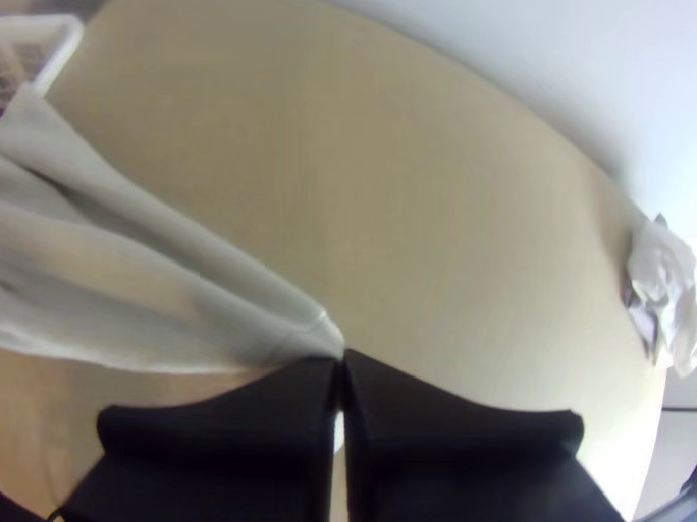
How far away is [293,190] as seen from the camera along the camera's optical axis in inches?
12.38

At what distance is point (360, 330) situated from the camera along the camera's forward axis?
310mm

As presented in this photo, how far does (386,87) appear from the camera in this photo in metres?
0.381

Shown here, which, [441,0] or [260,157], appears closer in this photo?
[260,157]

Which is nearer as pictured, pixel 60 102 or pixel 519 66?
pixel 60 102

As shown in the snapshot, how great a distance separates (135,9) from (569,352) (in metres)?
0.725

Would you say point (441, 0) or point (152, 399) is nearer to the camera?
point (152, 399)

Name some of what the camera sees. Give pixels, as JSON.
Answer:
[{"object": "white cloth", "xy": [118, 262]}, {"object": "white slatted basket", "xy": [27, 31]}]

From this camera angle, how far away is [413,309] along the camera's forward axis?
33.2 centimetres

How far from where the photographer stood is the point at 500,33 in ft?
1.511

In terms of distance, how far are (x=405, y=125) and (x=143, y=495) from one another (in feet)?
1.315

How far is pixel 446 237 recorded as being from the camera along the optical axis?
0.363 metres

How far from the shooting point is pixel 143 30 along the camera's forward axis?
0.290 meters

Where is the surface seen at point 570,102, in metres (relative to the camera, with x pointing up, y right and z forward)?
(0.319, 0.445, 0.550)

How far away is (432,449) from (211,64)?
39.0 cm

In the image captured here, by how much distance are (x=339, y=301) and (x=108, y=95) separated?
1.032 ft

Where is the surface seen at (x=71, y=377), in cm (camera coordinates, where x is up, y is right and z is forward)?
(-9.6, -22.9, 21.4)

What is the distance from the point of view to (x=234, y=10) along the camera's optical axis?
13.21 inches
